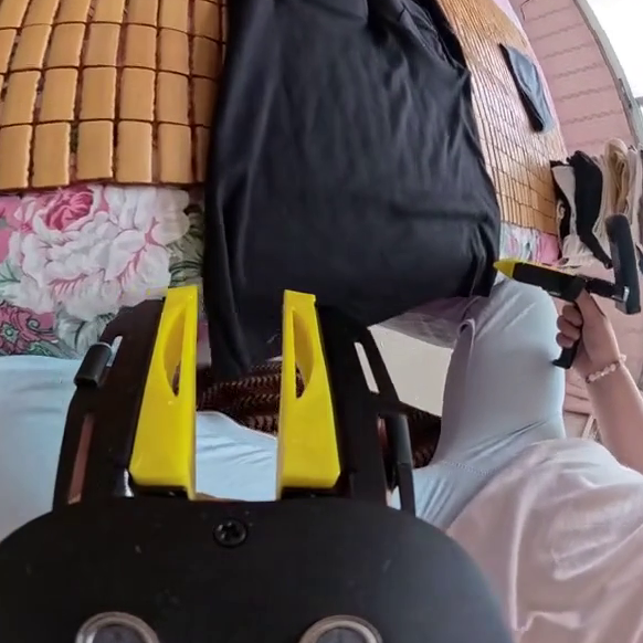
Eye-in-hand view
Operator: Camera distance of the black long-sleeve shirt at (343, 112)?
a. 0.445 meters
b. 0.242 meters
c. 0.131 meters
d. 0.071 meters
Robot: b
Operator: Less than 0.031 meters between the lens and the surface at (297, 417)?
a. No
b. Yes
Robot: a
Operator: Find the depth of the surface at (474, 436).
a. 0.230 meters
b. 0.391 meters
c. 0.666 meters
d. 1.134 meters
Robot: b
